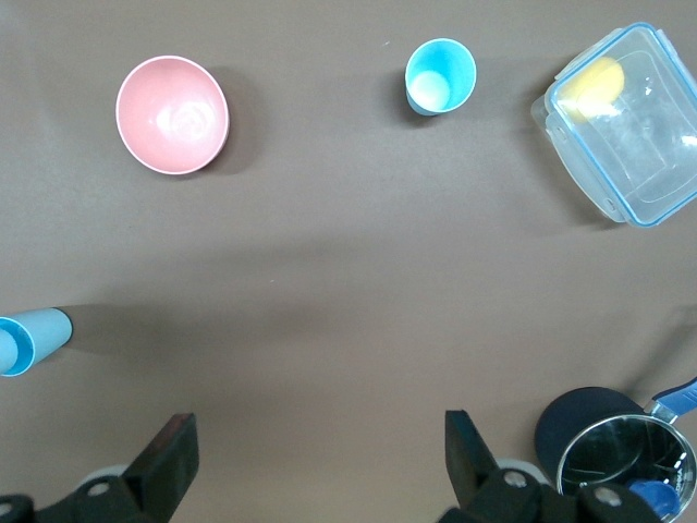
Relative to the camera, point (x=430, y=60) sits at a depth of 0.496 metres.
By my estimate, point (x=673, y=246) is 0.554 metres from the camera.
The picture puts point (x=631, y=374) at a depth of 0.588 metres.
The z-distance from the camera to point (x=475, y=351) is 0.589 metres.
